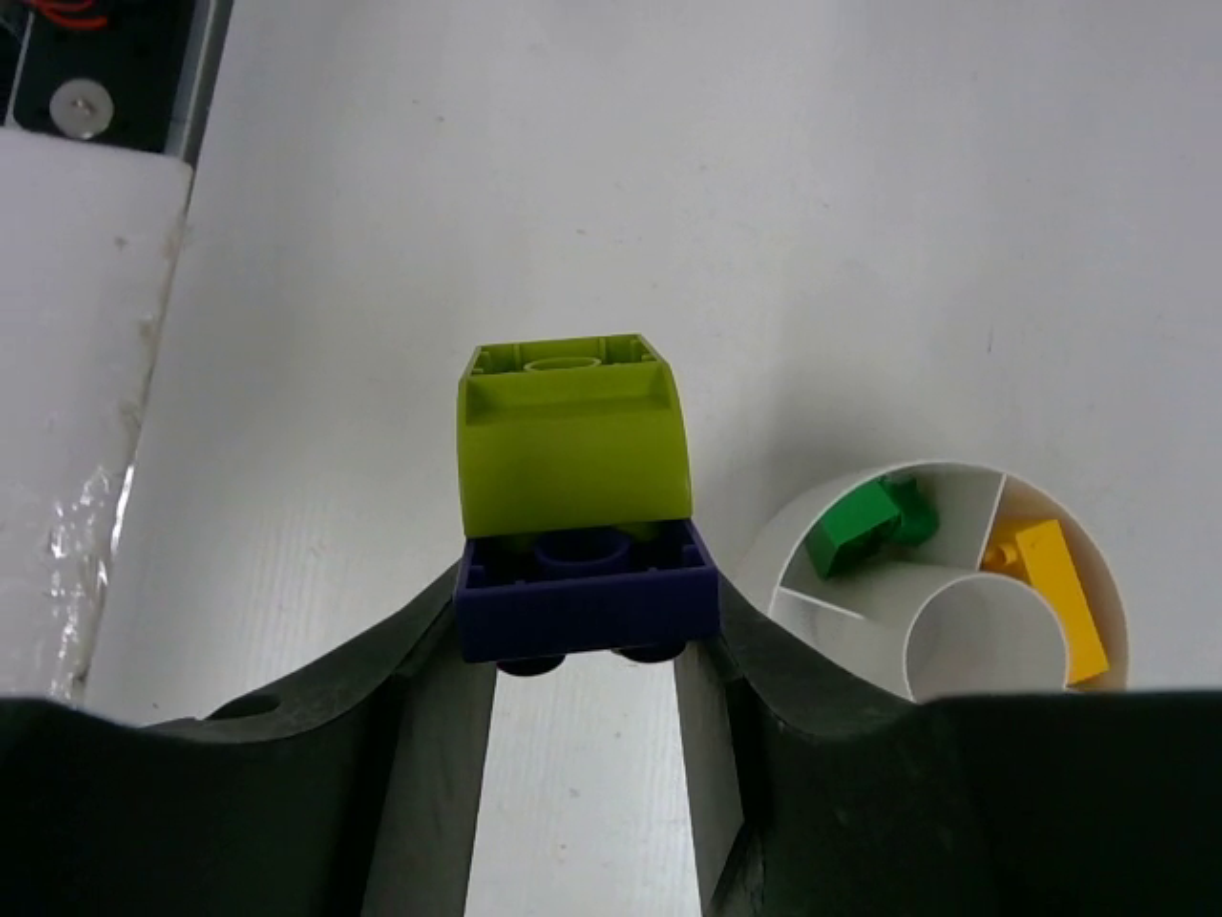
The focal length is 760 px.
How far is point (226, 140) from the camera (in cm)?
38.1
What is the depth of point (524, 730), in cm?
36.9
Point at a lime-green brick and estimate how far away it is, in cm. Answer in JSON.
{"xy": [569, 425], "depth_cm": 10.6}
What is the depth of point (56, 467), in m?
0.36
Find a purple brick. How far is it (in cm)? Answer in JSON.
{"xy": [579, 591], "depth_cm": 9.5}
